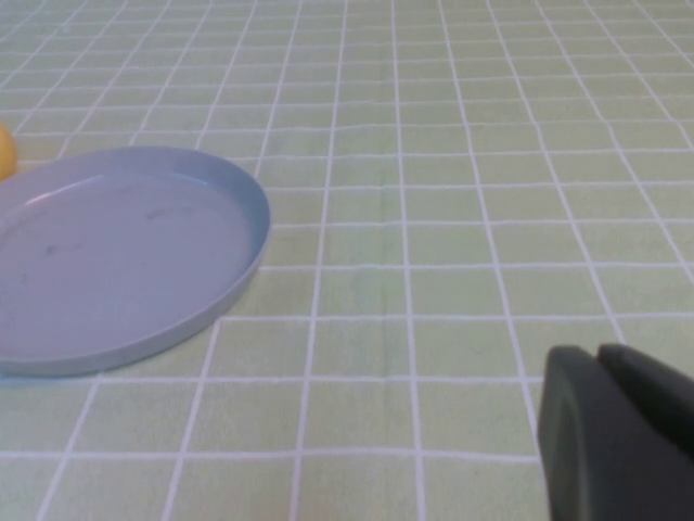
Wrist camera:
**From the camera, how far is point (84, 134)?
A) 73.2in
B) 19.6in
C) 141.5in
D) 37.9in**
B

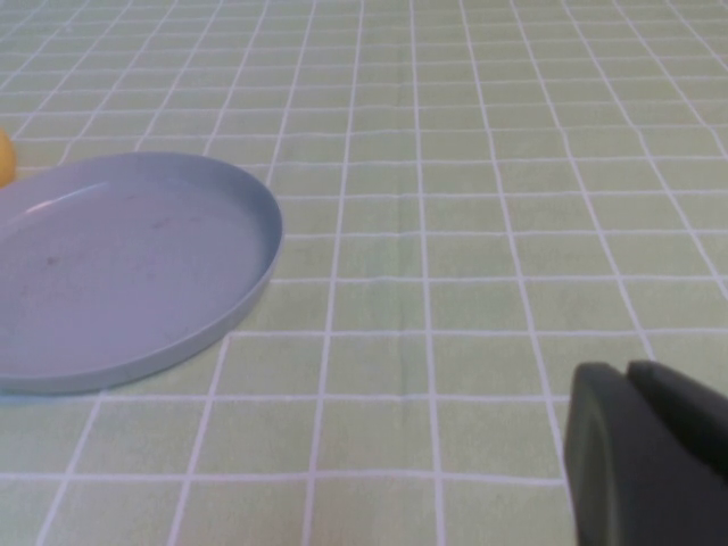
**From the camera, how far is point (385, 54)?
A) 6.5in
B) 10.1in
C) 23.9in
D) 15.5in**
C

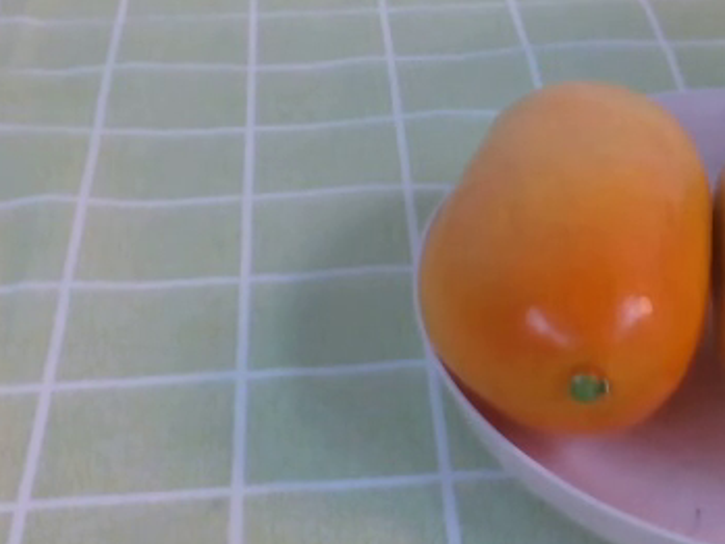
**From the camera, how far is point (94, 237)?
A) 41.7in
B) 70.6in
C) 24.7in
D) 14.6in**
D

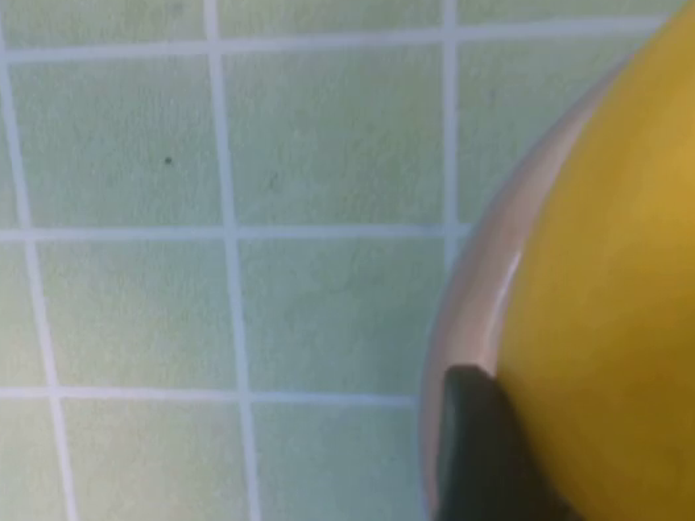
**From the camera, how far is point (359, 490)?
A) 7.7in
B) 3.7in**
A

